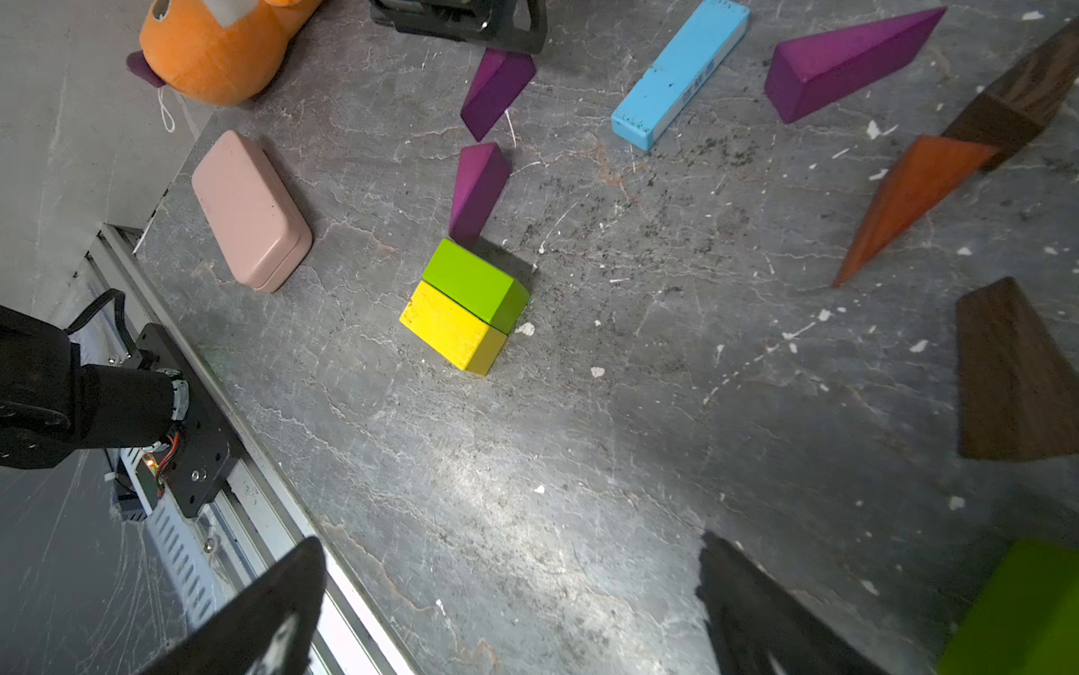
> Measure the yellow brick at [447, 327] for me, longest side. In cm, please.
Roughly 6.4 centimetres.
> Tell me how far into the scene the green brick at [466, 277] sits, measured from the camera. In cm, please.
Roughly 23.1 centimetres.
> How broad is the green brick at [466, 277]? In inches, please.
Roughly 1.1 inches.
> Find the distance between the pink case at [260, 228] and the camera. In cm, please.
Roughly 31.6 centimetres.
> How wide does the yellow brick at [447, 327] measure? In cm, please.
Roughly 2.9 centimetres.
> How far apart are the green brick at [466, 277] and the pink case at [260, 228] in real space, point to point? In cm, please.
Roughly 20.9 centimetres.
